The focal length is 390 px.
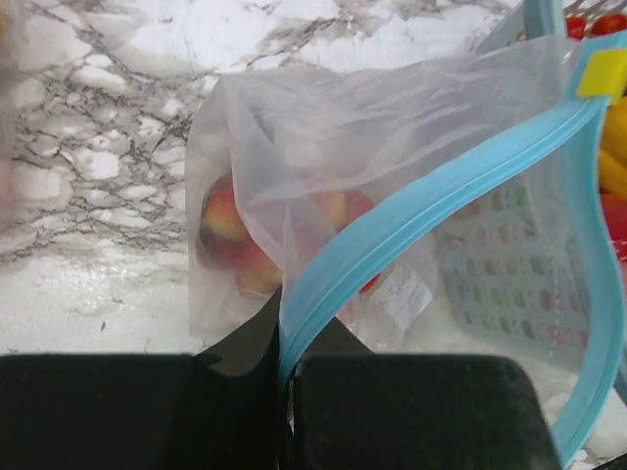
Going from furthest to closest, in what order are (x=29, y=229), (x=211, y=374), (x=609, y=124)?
(x=609, y=124)
(x=29, y=229)
(x=211, y=374)

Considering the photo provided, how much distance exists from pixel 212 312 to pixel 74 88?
0.195m

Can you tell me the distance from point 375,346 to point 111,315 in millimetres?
208

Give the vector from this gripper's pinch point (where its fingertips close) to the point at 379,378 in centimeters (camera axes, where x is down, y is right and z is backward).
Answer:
(-0.7, 1.2, 11.7)

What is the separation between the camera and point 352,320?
321mm

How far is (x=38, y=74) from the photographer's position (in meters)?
0.275

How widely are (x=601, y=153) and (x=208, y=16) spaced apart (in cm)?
33.3

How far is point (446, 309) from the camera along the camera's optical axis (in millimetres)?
350

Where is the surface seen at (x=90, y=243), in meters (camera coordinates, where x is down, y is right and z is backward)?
(0.002, -0.163, -0.274)

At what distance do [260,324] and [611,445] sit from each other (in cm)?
47.0

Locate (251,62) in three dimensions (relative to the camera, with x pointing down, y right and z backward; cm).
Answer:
(-15.0, -5.6, -32.3)

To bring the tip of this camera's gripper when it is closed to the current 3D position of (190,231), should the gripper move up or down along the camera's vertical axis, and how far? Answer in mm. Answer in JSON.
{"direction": "up", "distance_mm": 25}

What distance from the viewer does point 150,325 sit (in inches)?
11.02

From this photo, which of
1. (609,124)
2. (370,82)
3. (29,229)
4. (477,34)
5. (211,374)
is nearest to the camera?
(211,374)

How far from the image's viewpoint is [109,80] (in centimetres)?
28.8

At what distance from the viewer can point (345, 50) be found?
348 millimetres

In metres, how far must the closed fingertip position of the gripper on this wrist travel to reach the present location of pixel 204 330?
0.168

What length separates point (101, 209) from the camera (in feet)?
0.913

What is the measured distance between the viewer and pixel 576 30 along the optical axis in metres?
0.278

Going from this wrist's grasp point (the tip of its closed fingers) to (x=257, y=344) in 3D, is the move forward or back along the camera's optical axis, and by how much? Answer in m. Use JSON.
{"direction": "back", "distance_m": 0.065}

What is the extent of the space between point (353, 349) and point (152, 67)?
30.2 centimetres

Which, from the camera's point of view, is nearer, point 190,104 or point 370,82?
point 190,104

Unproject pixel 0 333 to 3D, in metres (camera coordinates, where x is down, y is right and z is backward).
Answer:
(0.062, -0.212, -0.254)

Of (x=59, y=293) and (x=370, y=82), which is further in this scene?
(x=370, y=82)

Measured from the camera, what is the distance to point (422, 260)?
1.118 feet

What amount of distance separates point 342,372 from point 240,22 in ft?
1.169

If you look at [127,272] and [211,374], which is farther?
[127,272]
